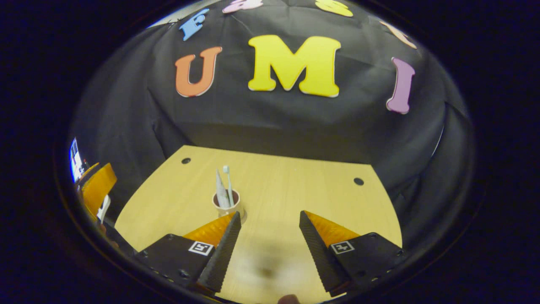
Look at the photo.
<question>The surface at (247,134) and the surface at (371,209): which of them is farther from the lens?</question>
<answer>the surface at (247,134)</answer>
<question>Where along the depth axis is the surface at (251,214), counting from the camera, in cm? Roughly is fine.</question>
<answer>approx. 39 centimetres</answer>
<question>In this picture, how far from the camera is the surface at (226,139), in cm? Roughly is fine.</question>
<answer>approx. 62 centimetres</answer>
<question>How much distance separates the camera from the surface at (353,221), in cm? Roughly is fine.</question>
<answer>approx. 35 centimetres</answer>
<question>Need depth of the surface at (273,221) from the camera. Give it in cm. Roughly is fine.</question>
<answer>approx. 37 centimetres</answer>
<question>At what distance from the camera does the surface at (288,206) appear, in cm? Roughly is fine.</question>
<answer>approx. 42 centimetres</answer>
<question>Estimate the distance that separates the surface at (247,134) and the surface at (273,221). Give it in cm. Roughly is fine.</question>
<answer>approx. 40 centimetres</answer>
